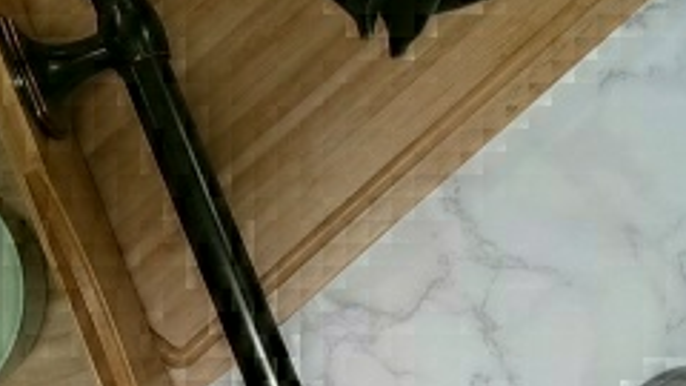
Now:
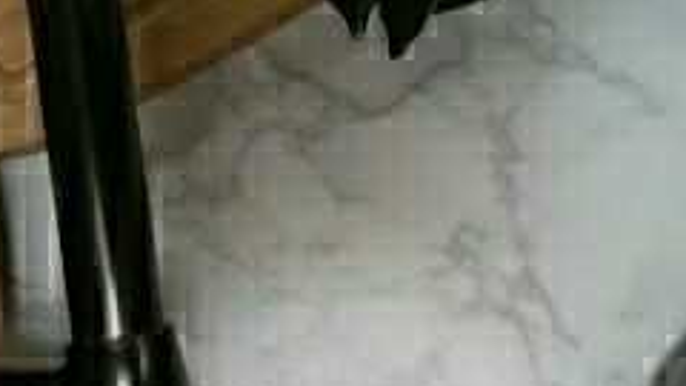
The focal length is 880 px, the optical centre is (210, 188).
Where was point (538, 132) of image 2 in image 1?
[503, 309]
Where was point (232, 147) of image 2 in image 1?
[322, 357]
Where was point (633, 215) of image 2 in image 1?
[571, 347]
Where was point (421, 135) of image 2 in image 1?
[435, 325]
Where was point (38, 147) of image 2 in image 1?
out of view
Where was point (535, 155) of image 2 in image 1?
[505, 323]
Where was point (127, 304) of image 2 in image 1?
out of view
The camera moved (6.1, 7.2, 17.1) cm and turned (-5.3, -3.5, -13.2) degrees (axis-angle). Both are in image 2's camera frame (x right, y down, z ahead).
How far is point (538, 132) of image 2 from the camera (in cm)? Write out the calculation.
In image 1: (503, 309)
Lens distortion: small
With the camera's turn undone = (503, 309) rotated by (5.3, 3.5, 13.2) degrees = (533, 300)
Parallax in y = 300 - 132 = 168 px
Pixels from centre = 300 - 188 = 112 px
Depth = (focal length × move down - pixels from centre × move ahead) / parallax = (880 × 7.2 - 112 × 17.1) / 168 = (6336 - 1915.2) / 168 = 4420.8 / 168 = 26.3 cm
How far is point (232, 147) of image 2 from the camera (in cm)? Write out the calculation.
In image 1: (322, 357)
Lens distortion: small
With the camera's turn undone = (322, 357) rotated by (5.3, 3.5, 13.2) degrees = (342, 303)
Parallax in y = 303 - 147 = 156 px
Pixels from centre = 303 - 188 = 115 px
Depth = (focal length × move down - pixels from centre × move ahead) / parallax = (880 × 7.2 - 115 × 17.1) / 156 = (6336 - 1966.5) / 156 = 4369.5 / 156 = 28.0 cm
